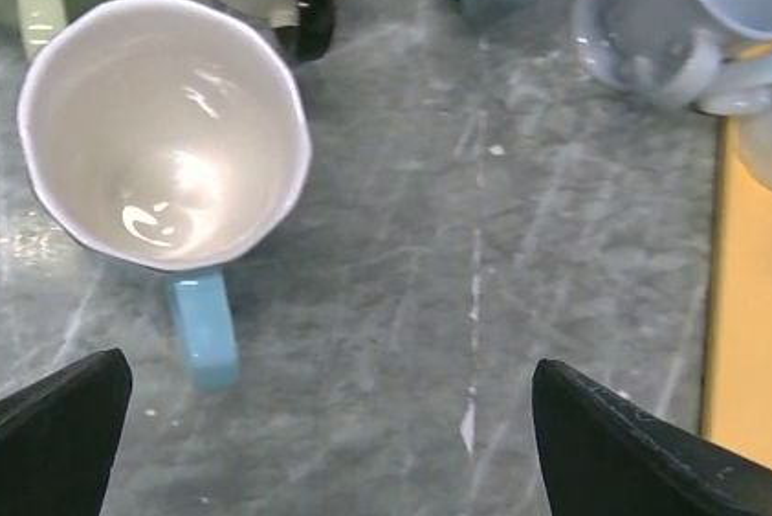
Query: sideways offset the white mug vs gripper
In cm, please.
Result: Roughly 7.1 centimeters to the left.
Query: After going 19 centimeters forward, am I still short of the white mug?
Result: No
